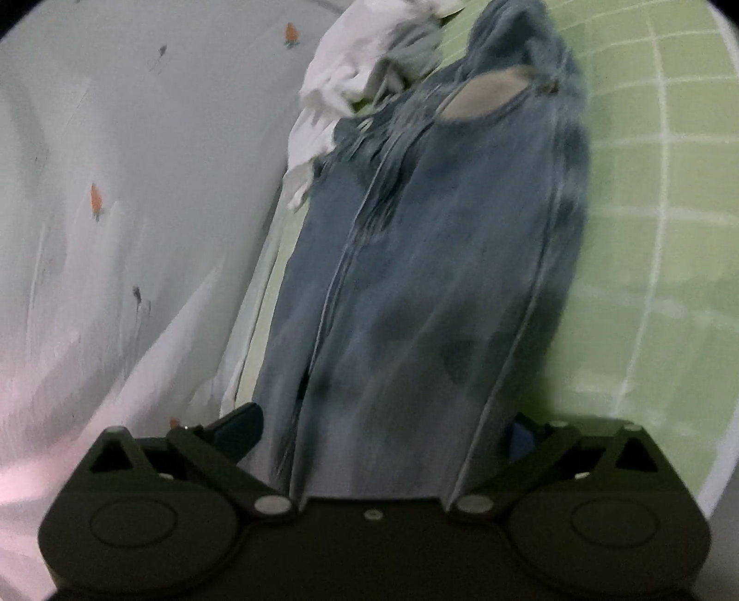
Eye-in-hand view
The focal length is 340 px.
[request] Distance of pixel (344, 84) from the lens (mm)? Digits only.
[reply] 424
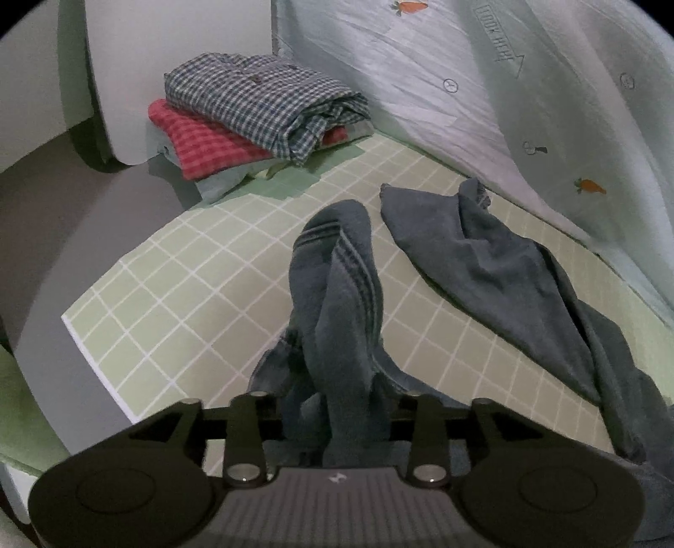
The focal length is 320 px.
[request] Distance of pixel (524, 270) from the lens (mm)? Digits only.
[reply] 402
